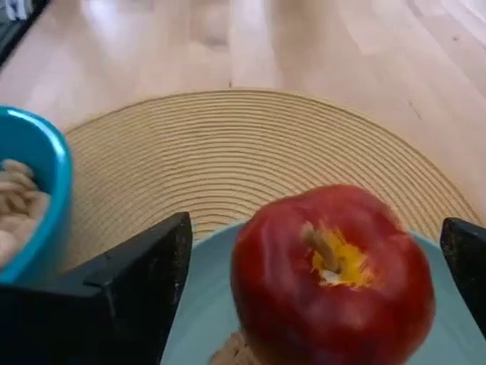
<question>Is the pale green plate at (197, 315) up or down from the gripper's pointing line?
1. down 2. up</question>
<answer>1</answer>
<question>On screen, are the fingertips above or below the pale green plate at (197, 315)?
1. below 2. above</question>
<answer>2</answer>
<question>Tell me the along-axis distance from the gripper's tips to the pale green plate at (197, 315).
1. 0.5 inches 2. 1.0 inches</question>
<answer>2</answer>
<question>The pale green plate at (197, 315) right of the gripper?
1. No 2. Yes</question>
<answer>1</answer>
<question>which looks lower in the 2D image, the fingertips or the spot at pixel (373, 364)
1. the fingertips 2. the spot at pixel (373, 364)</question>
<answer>2</answer>
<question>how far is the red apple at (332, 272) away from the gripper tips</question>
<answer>0.6 inches</answer>
